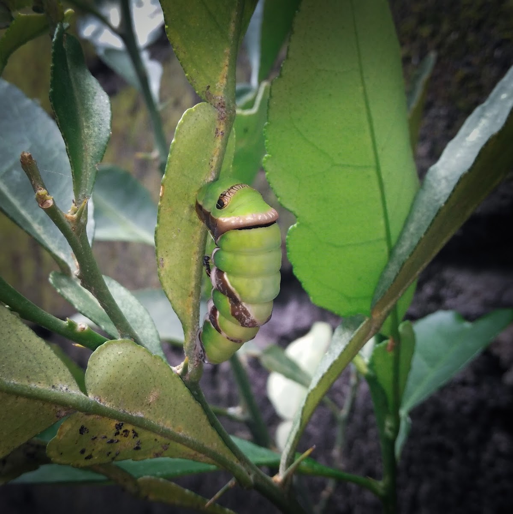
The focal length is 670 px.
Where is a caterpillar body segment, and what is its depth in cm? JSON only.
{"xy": [238, 265], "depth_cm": 13.5}
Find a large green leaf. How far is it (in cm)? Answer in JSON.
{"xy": [183, 213], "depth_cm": 13.3}
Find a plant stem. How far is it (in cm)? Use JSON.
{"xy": [78, 247], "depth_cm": 13.1}
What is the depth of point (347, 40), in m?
0.14
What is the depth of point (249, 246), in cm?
13.4
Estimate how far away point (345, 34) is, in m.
0.14
